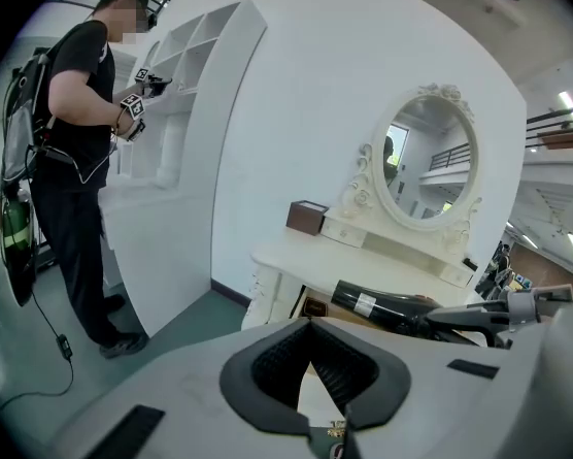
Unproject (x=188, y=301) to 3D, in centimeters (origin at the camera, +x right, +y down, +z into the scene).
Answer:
(-69.8, 48.5, 94.3)

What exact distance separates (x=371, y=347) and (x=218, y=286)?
126.6 centimetres

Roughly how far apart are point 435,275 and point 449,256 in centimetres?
15.4

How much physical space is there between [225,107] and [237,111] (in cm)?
7.2

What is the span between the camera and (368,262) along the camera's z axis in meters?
0.462

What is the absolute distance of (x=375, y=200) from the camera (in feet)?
1.960

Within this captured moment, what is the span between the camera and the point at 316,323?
89 mm

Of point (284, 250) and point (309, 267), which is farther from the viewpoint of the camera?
point (284, 250)

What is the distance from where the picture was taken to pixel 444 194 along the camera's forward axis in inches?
19.37

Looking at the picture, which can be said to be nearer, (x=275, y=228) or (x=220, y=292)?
(x=275, y=228)

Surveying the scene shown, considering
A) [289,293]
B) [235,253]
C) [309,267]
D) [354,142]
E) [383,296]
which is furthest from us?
[235,253]

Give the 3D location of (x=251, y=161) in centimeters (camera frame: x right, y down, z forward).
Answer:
(-18.7, -36.2, 80.3)

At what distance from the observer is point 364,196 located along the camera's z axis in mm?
603

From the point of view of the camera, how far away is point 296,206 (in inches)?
22.71

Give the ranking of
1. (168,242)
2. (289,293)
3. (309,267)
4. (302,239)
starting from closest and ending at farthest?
(309,267) < (289,293) < (302,239) < (168,242)

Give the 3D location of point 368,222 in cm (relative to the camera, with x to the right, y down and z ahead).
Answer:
(35.8, -3.6, 62.7)

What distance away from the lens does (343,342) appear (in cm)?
6.5

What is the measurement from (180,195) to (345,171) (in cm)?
79.6

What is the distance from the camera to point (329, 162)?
667 mm

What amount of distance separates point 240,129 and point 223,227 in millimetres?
585

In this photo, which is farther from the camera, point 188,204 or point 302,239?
point 188,204

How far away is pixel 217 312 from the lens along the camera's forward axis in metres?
0.984

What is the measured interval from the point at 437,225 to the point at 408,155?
33.5 centimetres
